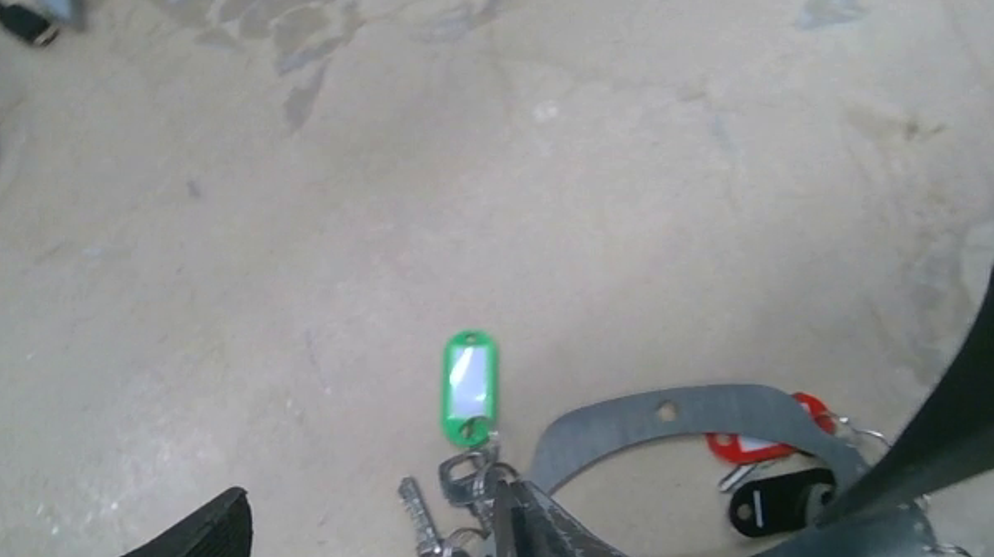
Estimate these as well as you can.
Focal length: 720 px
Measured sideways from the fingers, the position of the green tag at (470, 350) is three centimetres to the right.
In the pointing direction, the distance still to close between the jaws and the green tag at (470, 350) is twelve centimetres.
